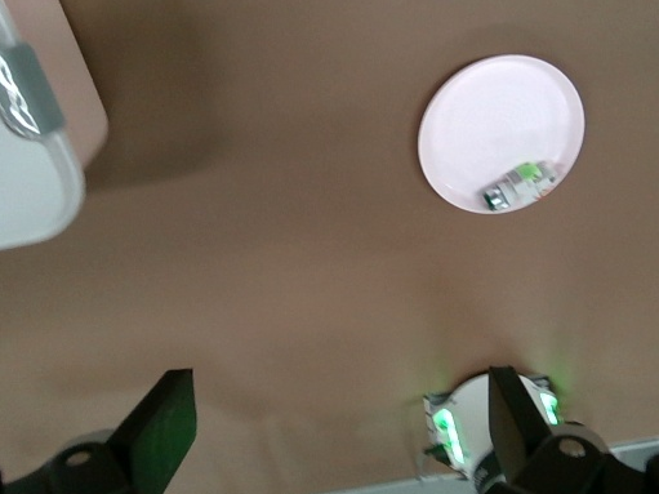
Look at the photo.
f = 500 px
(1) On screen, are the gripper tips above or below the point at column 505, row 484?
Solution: above
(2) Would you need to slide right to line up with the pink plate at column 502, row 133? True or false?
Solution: true
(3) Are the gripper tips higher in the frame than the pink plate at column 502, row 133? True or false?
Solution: false
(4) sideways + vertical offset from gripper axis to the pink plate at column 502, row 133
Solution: right by 0.159m / up by 0.083m
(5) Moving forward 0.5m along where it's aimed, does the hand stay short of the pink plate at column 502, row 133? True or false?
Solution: false
